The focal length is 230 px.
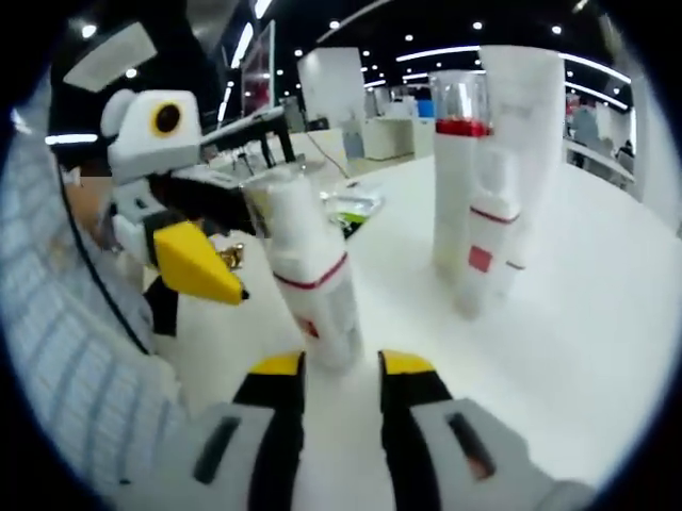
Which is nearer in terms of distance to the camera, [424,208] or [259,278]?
[259,278]

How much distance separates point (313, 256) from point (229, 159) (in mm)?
1851

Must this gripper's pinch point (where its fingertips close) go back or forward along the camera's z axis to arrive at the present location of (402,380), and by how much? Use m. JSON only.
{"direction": "back", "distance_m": 0.050}

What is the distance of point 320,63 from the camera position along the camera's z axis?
2863 mm

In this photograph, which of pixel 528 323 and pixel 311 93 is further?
pixel 311 93

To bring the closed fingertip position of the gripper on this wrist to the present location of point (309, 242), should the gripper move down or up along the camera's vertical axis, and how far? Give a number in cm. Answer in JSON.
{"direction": "up", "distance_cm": 6.0}

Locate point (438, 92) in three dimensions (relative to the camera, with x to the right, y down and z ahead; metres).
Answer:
(0.069, -0.116, 0.118)

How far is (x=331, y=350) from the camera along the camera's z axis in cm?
11.7

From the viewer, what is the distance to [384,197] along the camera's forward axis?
35.5 centimetres

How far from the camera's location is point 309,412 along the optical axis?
0.375ft

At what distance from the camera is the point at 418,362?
91 millimetres

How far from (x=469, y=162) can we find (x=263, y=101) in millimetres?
486

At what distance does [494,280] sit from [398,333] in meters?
0.079

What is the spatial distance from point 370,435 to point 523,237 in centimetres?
15.9

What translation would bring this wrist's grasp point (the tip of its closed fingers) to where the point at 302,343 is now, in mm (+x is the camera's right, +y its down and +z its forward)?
(-42, 14, 33)

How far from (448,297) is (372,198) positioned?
0.232m

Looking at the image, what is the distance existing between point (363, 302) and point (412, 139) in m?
3.663

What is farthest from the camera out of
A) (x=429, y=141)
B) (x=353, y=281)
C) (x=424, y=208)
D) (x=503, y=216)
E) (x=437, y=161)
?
(x=429, y=141)

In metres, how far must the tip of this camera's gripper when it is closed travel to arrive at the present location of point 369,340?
0.030

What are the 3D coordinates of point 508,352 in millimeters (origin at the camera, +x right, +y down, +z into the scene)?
(120, 71, 115)

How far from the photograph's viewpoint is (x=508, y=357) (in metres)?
0.112

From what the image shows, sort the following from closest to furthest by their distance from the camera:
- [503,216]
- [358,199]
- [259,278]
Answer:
[503,216] < [259,278] < [358,199]

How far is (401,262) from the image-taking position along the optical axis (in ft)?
0.720

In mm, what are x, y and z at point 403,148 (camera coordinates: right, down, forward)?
(985, -1681, 3200)

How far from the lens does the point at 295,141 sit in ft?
5.684

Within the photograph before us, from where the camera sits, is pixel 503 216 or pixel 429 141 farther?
pixel 429 141

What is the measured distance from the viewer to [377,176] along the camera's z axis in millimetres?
456
